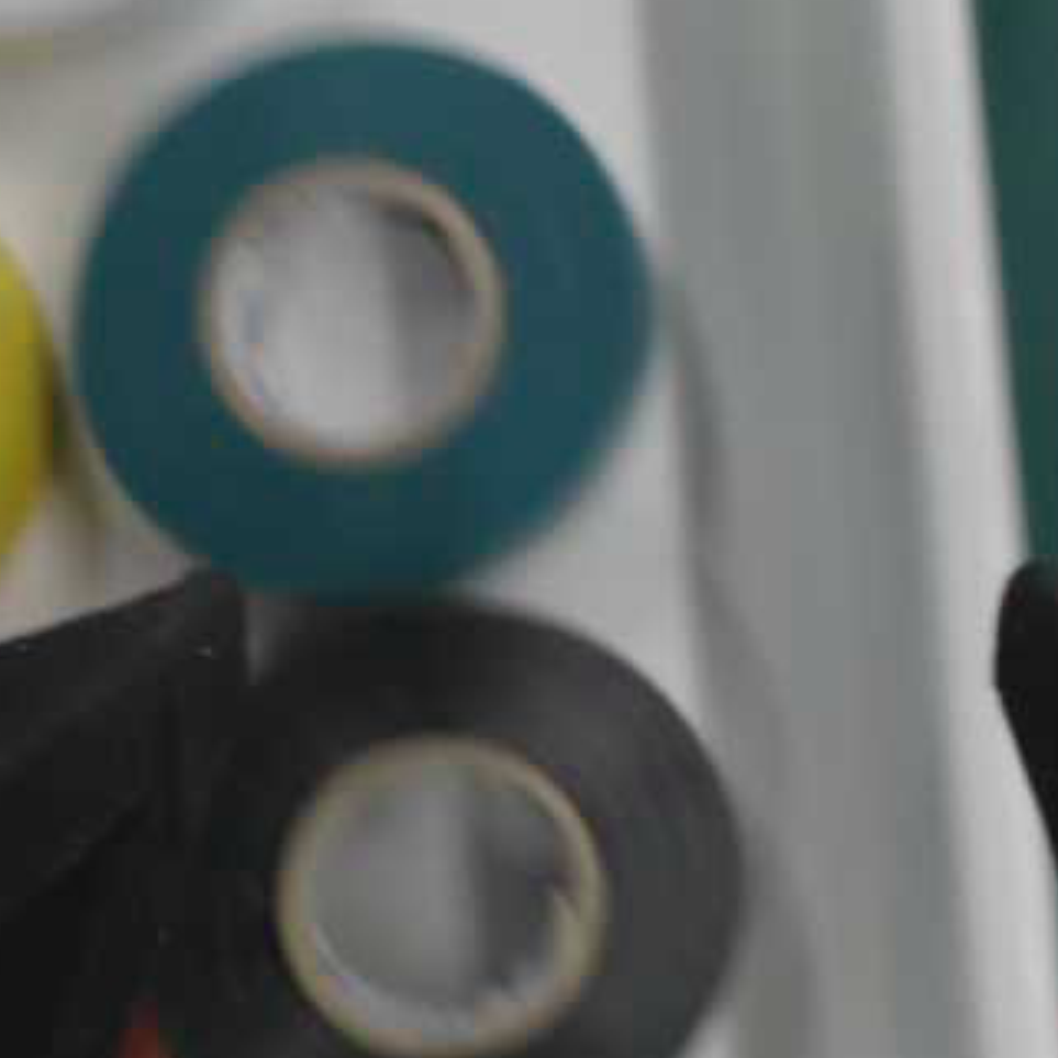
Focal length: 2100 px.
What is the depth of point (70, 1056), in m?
0.134
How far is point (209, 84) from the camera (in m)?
0.262
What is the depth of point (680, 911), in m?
0.244
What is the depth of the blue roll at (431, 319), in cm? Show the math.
Actual size ≈ 7.1 cm
Opposite edges: (80, 319), (647, 319)
Size in the image = 647 - 80 = 567 px
Depth = focal length · actual size / size in the image = 2100 · 7.1 / 567 = 26.3 cm
